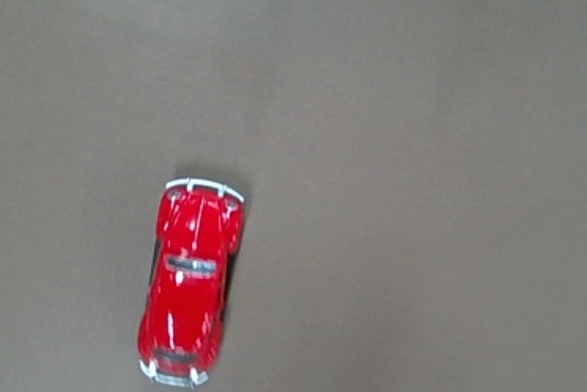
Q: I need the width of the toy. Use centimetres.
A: 4.1 cm
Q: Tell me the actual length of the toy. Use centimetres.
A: 11.8 cm
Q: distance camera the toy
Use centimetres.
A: 32.4 cm
